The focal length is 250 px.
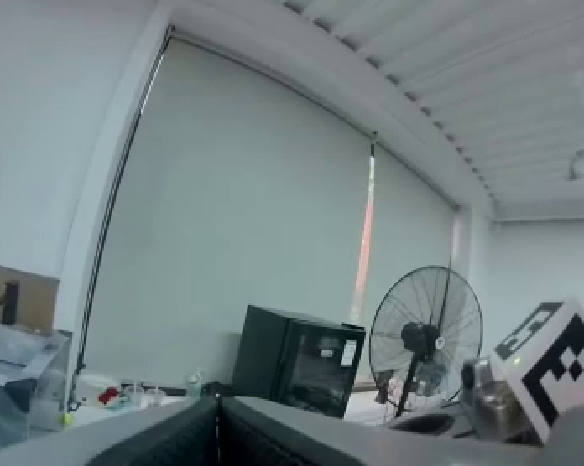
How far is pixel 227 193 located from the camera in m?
1.44

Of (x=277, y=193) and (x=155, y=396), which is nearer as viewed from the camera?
(x=155, y=396)

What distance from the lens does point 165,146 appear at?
4.135 ft

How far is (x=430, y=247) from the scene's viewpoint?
278.7cm

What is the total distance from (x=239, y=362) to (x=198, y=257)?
1.958 feet

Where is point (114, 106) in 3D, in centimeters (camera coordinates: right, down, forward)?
(-75.8, -62.0, 93.5)

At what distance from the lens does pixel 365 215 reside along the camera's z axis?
6.960ft

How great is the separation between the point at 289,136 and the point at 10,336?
6.181 ft

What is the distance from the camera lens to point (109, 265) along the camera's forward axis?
1.02m

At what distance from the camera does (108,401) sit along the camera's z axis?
0.80 metres

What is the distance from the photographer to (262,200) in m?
1.57

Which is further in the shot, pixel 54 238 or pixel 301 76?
pixel 301 76

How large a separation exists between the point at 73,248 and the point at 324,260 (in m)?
1.52

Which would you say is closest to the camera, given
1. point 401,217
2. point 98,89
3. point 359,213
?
point 98,89

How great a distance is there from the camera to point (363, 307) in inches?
79.50

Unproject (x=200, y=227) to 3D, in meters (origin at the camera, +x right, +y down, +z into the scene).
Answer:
(-0.489, -0.041, 1.320)

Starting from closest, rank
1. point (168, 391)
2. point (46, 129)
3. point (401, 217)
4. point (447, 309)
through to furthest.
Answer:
point (46, 129) → point (168, 391) → point (447, 309) → point (401, 217)

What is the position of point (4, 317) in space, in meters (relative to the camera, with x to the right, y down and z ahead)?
(-1.009, 0.274, 0.497)

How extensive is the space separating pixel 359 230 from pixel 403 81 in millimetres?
1365

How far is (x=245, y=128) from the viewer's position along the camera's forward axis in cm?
156.9

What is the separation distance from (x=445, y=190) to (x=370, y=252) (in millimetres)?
1723

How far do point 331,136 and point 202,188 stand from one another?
1.15m

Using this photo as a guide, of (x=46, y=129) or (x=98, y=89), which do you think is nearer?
(x=46, y=129)
